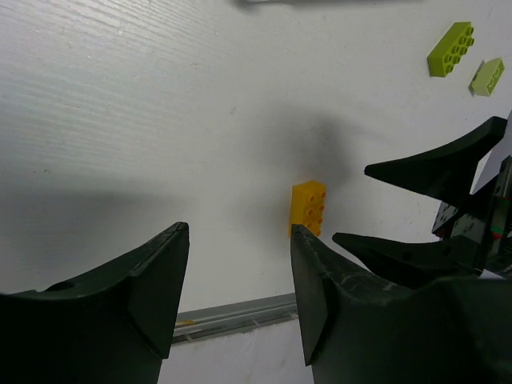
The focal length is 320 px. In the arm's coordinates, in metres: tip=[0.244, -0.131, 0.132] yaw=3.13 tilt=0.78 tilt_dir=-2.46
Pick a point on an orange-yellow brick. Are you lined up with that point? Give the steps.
Orange-yellow brick: pixel (308, 195)
Spot straight below the gripper: (147, 166)
Gap right in the picture ≈ 0.155 m
Gap up in the picture ≈ -0.058 m
Picture right, in the arm's axes = (cos(yaw), sin(yaw)) = (cos(3.13), sin(3.13)) = (-1.000, 0.012)
Picture up, in the arm's axes = (-sin(yaw), cos(yaw)) = (-0.012, -1.000)
Move = gap right × picture right + gap up × picture up = 0.155 × (-1.000, 0.012) + (-0.058) × (-0.012, -1.000) = (-0.154, 0.060) m
New position = tip + move = (0.244, -0.131) + (-0.154, 0.060) = (0.090, -0.071) m
Length of the move = √((-0.154)² + 0.060²) = 0.165 m
Lined up (within 0.02 m)? 0.165 ≥ 0.02, so no
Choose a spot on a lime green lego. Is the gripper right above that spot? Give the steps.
Lime green lego: pixel (445, 56)
Spot straight below the gripper: (147, 166)
Gap right in the picture ≈ 0.370 m
Gap up in the picture ≈ 0.075 m
Picture right, in the arm's axes = (cos(yaw), sin(yaw)) = (cos(3.13), sin(3.13)) = (-1.000, 0.012)
Picture up, in the arm's axes = (-sin(yaw), cos(yaw)) = (-0.012, -1.000)
Move = gap right × picture right + gap up × picture up = 0.370 × (-1.000, 0.012) + 0.075 × (-0.012, -1.000) = (-0.371, -0.071) m
New position = tip + move = (0.244, -0.131) + (-0.371, -0.071) = (-0.127, -0.202) m
Length of the move = √((-0.371)² + (-0.071)²) = 0.378 m
Lined up (within 0.02 m)? 0.378 ≥ 0.02, so no
